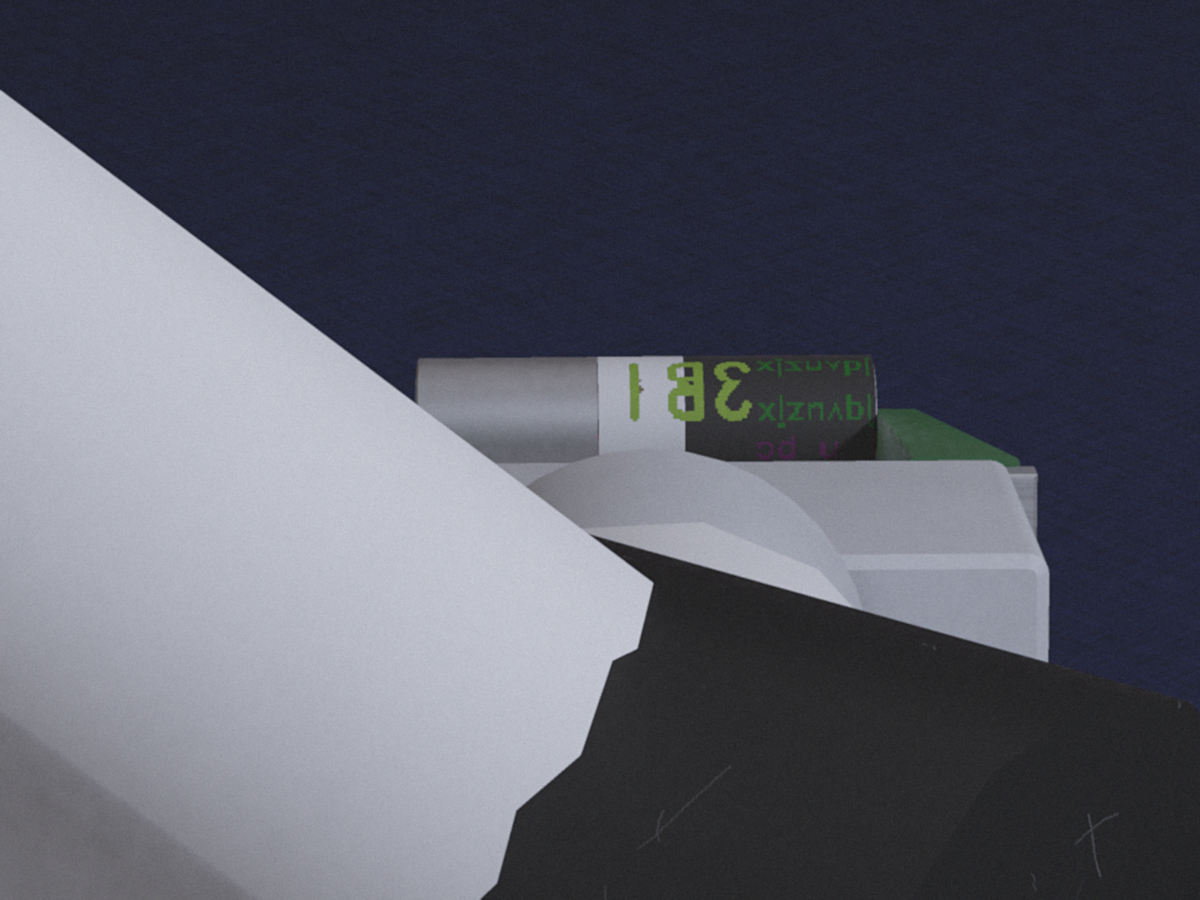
From where the picture was taken, the battery at [657, 406] is about 72.6 cm away.
Between the battery at [657, 406] and the spot at pixel [808, 447], the distance is 2.4 cm.
The picture puts the spot at pixel [1059, 641] at a depth of 233.8 cm.
The range from the camera to the spot at pixel [808, 447] is 72.6 cm.
Straight-line distance, the spot at pixel [493, 882] to the spot at pixel [681, 802]: 1.8 cm.
